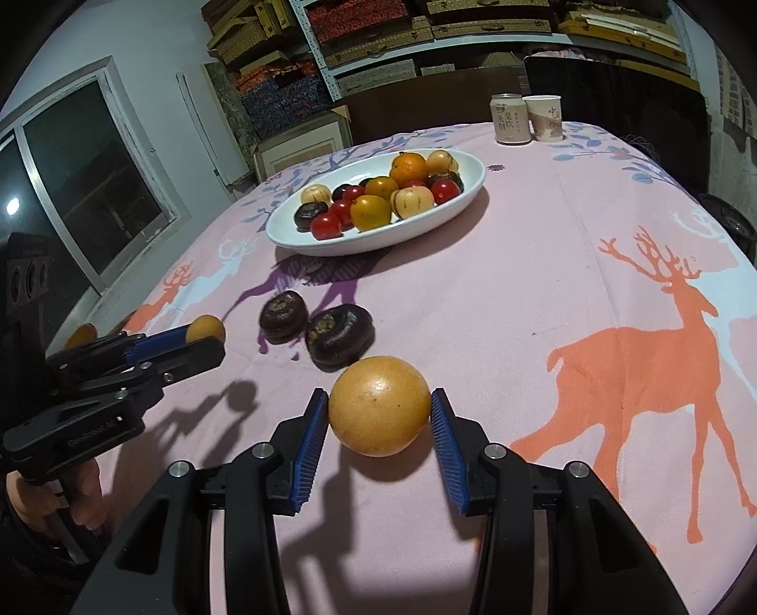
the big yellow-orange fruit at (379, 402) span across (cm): 3.9
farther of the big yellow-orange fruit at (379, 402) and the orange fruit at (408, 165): orange fruit
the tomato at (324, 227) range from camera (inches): 10.6
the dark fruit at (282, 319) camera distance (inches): 8.3
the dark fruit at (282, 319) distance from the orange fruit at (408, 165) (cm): 21.4
